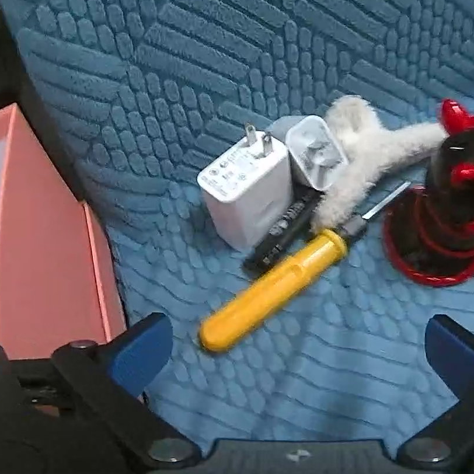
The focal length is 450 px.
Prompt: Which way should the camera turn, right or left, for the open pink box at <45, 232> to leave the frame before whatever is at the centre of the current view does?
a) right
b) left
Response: a

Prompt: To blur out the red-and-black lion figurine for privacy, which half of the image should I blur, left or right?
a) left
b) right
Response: b

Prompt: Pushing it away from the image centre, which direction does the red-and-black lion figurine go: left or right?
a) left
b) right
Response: b

